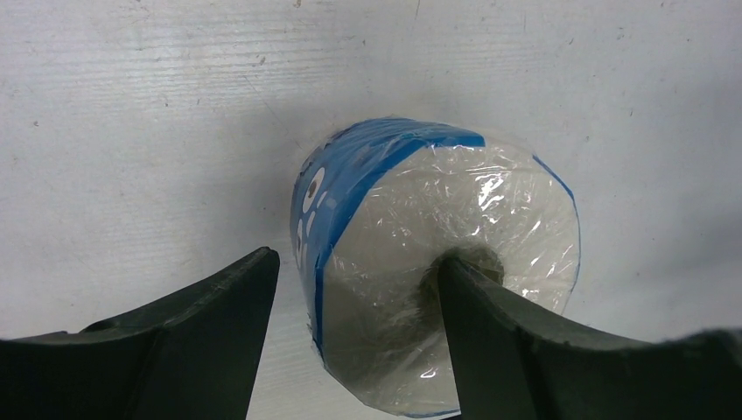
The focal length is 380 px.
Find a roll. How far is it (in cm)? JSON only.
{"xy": [418, 192], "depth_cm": 11.6}
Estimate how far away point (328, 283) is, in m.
0.120
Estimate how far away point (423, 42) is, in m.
0.211
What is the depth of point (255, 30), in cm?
18.7
